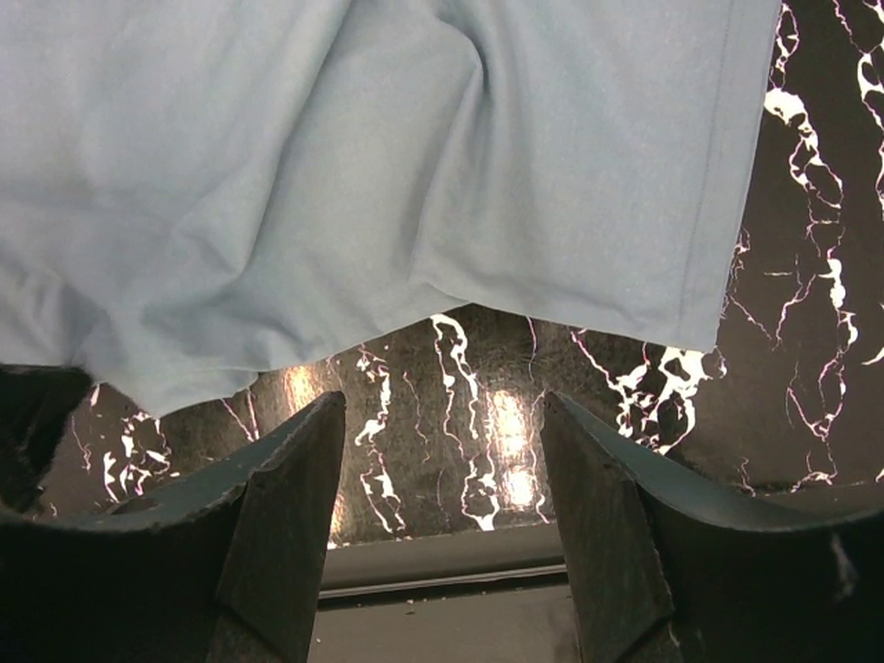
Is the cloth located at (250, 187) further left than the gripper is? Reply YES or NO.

YES

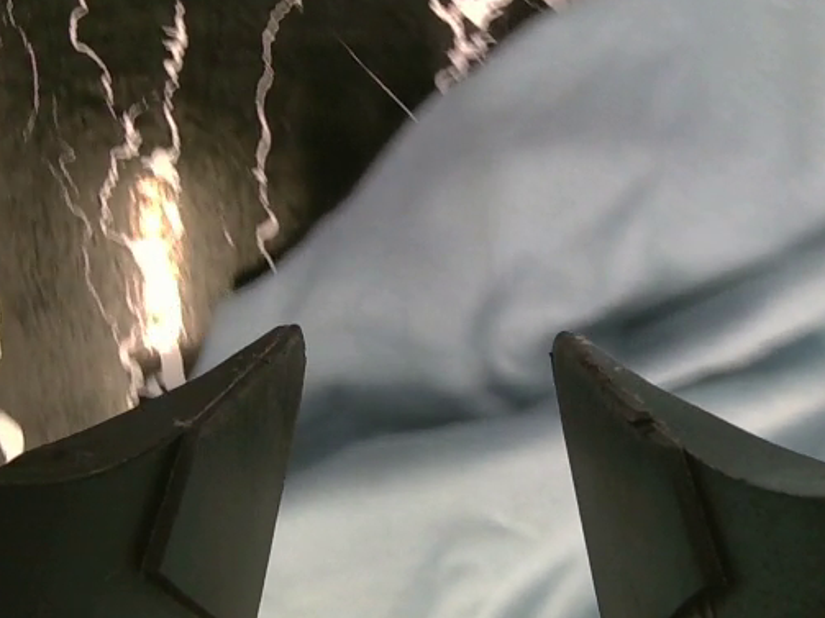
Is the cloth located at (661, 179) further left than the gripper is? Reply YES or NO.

NO

